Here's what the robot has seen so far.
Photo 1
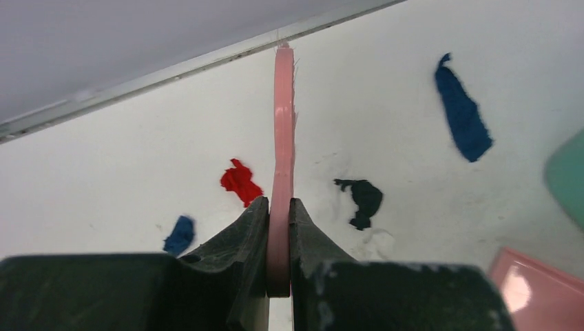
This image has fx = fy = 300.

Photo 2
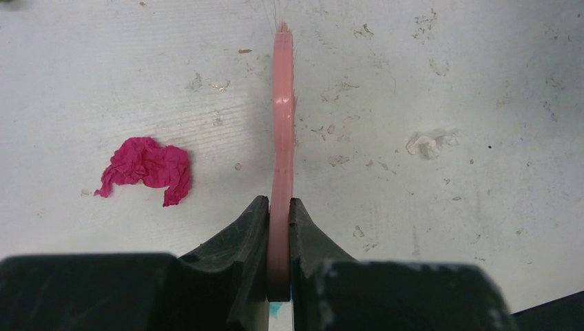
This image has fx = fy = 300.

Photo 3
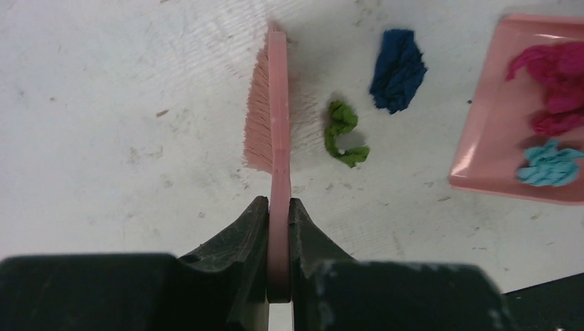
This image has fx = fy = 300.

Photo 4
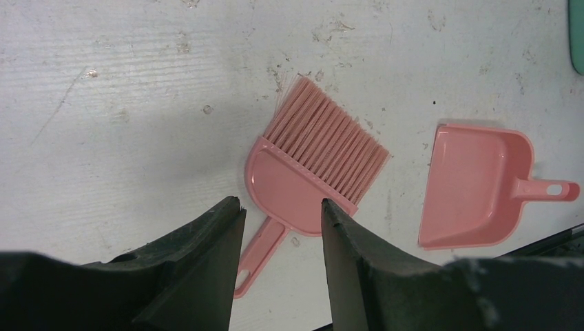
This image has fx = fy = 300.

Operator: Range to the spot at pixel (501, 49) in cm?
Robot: 33.4
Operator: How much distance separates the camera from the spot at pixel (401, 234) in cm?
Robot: 33.5
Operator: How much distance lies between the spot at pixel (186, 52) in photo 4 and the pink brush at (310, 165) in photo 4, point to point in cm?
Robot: 13.7
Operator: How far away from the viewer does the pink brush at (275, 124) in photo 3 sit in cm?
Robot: 15.0
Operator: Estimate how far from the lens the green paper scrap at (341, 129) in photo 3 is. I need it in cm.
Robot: 25.9
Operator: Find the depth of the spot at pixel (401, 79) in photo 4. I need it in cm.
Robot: 29.2
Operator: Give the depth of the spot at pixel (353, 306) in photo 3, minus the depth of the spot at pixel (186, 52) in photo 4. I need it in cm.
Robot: -18.6
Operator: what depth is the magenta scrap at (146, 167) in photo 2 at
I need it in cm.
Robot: 26.4
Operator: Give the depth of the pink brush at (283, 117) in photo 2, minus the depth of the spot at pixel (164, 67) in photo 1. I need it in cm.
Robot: -36.1
